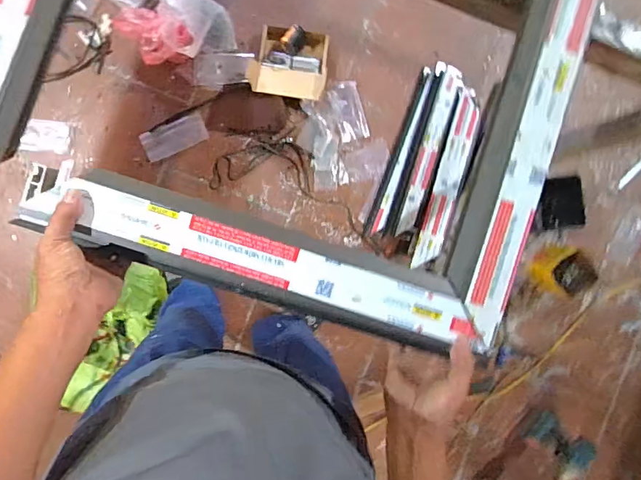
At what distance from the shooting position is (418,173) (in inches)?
51.21

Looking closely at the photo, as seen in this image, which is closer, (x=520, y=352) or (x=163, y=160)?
(x=163, y=160)

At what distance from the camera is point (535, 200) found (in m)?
0.490

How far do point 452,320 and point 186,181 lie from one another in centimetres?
101.8

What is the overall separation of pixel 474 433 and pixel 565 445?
255 mm

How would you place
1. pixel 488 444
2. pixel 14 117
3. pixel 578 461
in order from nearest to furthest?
pixel 14 117 → pixel 578 461 → pixel 488 444

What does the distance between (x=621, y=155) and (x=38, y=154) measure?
1.750m

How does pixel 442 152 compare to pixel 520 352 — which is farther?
pixel 520 352

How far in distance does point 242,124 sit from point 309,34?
1.078ft

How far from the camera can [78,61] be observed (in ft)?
4.185

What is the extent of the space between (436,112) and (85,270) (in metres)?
1.099

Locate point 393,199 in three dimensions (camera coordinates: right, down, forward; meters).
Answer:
(0.218, -0.124, 1.325)

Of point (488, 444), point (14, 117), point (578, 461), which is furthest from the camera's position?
point (488, 444)

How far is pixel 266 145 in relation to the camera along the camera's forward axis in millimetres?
1334

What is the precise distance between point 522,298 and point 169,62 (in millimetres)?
1301

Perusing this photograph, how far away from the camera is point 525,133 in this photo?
1.600ft

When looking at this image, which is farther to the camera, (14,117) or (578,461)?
(578,461)

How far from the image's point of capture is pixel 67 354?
1.362 ft

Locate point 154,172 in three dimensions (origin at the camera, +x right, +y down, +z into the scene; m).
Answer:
(-0.488, -0.198, 1.302)

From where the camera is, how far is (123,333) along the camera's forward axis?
1199 mm

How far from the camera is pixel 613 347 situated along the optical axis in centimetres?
150.1

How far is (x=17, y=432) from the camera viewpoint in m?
0.370

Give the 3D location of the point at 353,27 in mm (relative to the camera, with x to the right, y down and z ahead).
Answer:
(102, -649, 1339)
